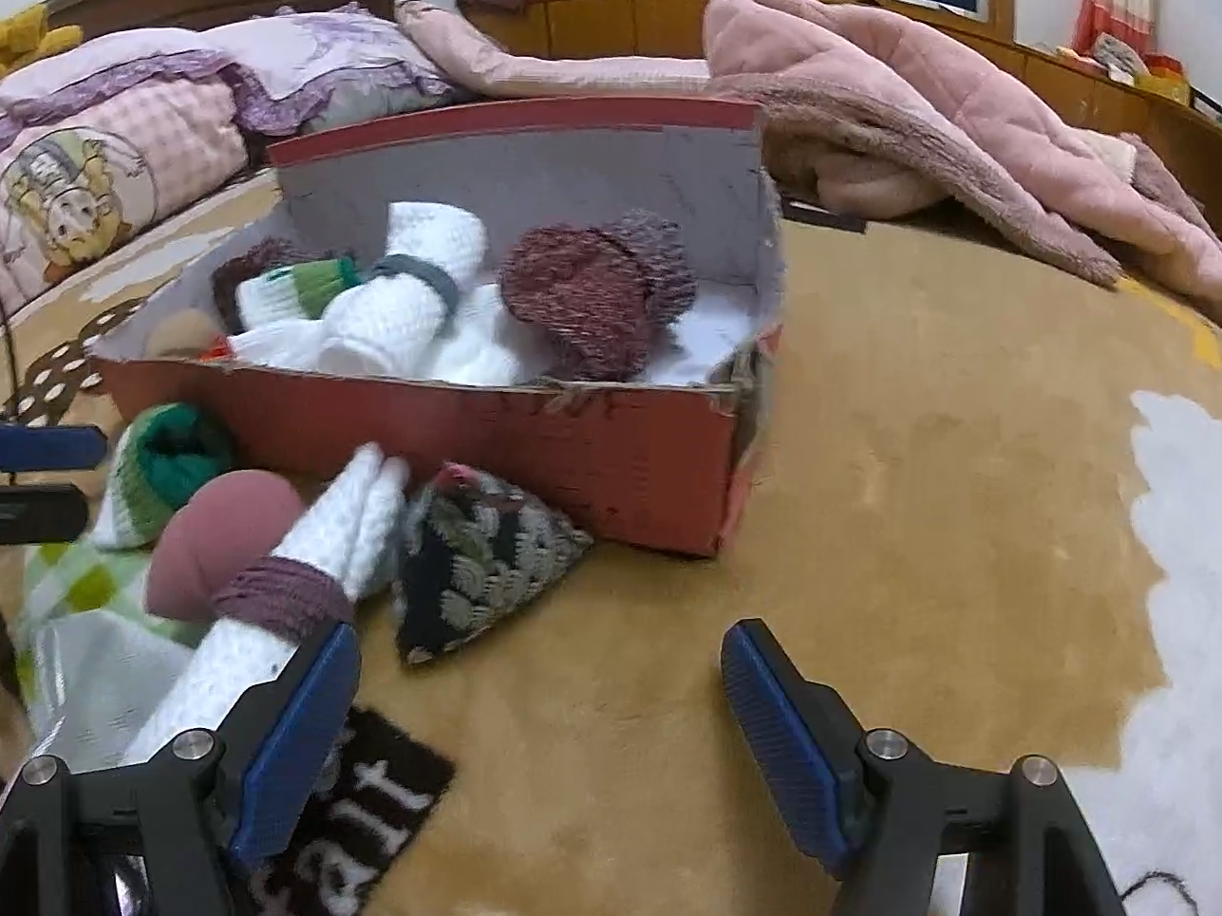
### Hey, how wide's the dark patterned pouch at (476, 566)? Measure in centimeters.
4.3 centimeters

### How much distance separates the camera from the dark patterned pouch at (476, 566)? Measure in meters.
0.126 meters

